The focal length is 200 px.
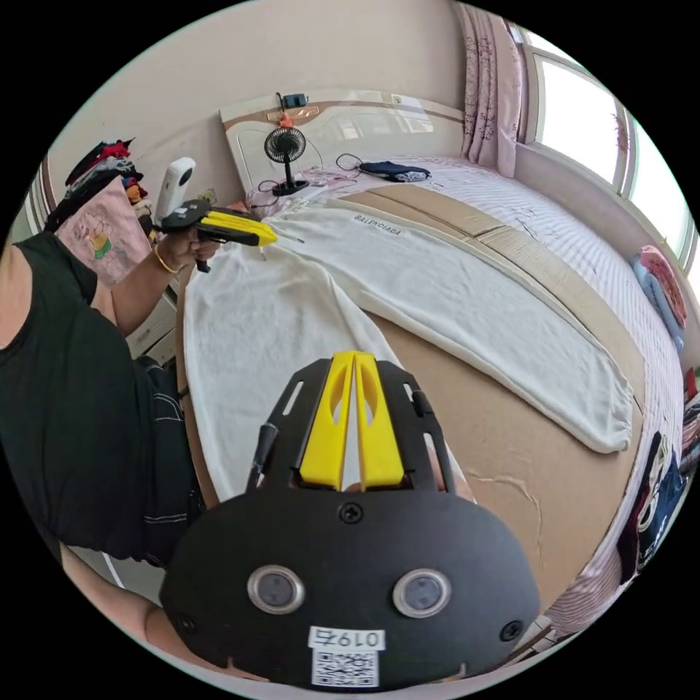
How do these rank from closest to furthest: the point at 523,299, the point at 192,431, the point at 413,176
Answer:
the point at 192,431 < the point at 523,299 < the point at 413,176

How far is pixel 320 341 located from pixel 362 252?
31.8 centimetres

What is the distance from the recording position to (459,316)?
0.39 m

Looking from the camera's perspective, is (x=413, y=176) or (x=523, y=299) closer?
(x=523, y=299)

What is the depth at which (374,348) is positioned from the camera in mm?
358

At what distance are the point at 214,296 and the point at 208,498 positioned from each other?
526 millimetres

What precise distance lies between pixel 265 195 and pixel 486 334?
4.845 feet

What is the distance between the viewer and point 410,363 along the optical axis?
0.35 meters

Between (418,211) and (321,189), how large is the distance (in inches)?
25.67

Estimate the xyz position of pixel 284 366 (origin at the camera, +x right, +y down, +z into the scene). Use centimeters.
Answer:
(-12.9, 2.3, 37.3)

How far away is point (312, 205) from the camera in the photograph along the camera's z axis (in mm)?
716

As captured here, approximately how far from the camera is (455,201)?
770mm

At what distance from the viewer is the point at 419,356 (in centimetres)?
36.1

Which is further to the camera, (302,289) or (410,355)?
(302,289)

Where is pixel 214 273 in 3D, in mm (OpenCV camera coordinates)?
(-467, -271, 570)

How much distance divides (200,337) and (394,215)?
0.74 metres

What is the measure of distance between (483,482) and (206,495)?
0.48 m

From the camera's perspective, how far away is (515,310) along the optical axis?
391 millimetres

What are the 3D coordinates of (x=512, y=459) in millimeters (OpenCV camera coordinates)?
(267, 174, 249)

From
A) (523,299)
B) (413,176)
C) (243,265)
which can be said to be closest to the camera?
(523,299)

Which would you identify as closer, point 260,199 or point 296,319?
point 296,319

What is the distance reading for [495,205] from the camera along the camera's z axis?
86.8cm

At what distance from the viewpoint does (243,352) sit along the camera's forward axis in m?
0.40
